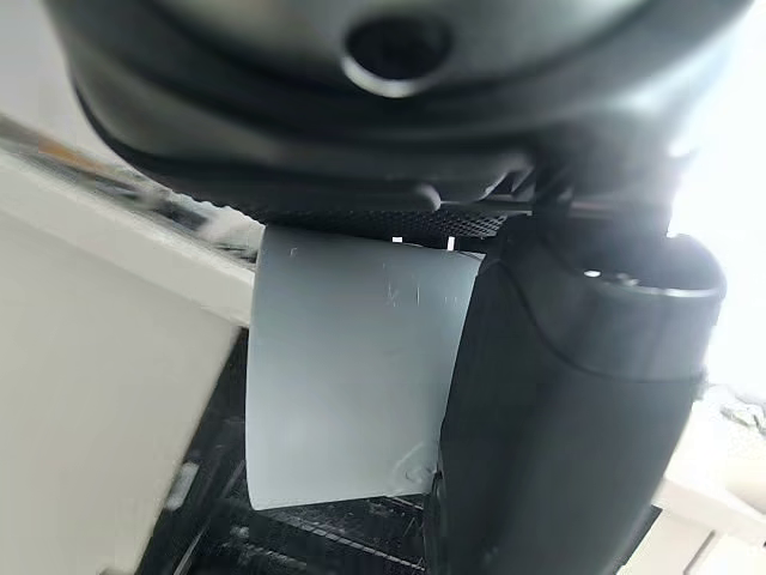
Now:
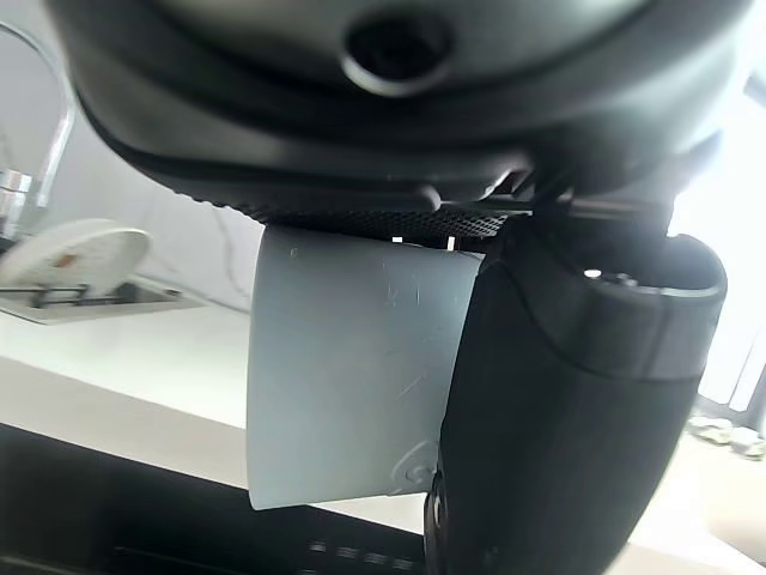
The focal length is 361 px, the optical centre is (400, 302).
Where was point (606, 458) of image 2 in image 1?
on the gripper
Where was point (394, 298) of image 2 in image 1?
moved
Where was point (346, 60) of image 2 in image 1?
on the gripper
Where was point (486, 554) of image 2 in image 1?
on the gripper
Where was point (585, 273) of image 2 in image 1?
on the gripper
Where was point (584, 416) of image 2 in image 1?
on the gripper
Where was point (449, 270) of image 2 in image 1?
moved
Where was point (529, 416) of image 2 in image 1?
on the gripper
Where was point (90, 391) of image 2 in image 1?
hidden
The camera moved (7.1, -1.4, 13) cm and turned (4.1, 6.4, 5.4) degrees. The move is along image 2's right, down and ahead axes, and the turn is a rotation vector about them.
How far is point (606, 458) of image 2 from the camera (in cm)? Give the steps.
Same point in image 1: it moves with the camera, so can't triangulate
Estimated depth ~ 6.2 cm
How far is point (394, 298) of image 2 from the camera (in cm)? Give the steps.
Same point in image 1: it moved, so can't triangulate
Estimated depth ~ 9.7 cm
